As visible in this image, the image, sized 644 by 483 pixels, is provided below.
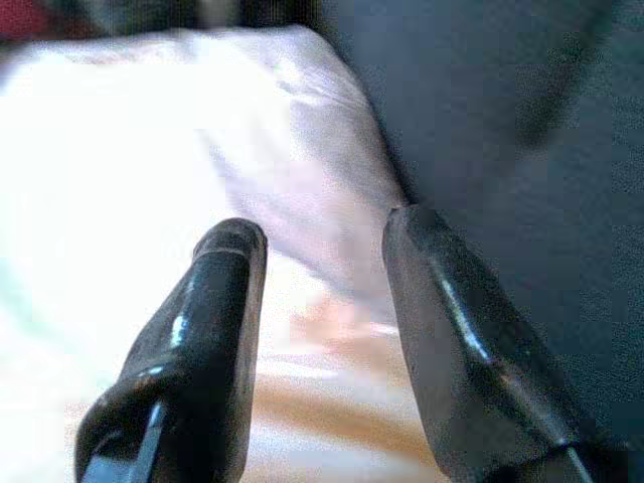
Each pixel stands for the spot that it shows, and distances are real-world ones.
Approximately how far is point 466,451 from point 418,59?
241 mm

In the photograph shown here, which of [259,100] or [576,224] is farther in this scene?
[259,100]

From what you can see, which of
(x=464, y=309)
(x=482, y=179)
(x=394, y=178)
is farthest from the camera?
(x=394, y=178)

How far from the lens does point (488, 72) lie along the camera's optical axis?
7.78 inches

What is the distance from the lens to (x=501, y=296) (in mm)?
64

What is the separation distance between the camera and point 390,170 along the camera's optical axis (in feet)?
0.99

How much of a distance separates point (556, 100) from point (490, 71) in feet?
0.14

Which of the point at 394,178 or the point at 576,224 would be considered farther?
the point at 394,178

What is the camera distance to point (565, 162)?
168mm

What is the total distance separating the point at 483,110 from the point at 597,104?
6.1 cm

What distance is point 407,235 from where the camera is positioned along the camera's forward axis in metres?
0.08

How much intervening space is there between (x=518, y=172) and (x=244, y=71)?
24.5 centimetres

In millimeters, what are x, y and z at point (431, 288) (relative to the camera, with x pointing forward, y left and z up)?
(68, -19, -9)

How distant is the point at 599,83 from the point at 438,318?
13.7 centimetres

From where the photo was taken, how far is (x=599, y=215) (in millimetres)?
156

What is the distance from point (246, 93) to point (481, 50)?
190 millimetres

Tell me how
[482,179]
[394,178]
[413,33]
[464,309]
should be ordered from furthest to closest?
[394,178], [413,33], [482,179], [464,309]

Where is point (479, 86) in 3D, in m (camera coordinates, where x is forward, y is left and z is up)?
(0.205, -0.082, 0.076)

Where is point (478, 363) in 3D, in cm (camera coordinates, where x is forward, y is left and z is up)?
(5.6, -2.2, -1.8)

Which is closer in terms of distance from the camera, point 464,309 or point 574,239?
point 464,309

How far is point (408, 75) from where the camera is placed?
0.27 m

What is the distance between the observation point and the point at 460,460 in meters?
0.06

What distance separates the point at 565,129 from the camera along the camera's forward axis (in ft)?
0.54
